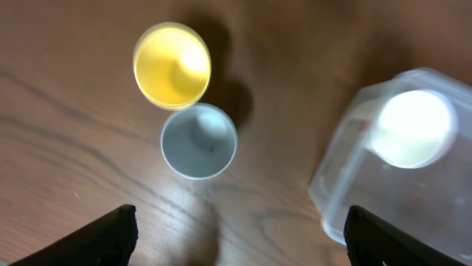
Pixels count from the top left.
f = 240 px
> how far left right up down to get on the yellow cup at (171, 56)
Left: 8.2 cm, up: 2.7 cm.
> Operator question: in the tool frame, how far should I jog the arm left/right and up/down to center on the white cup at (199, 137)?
Left: 5.3 cm, down: 7.6 cm.
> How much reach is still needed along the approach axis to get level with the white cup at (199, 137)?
22.1 cm.
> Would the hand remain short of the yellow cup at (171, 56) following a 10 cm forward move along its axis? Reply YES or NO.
YES.
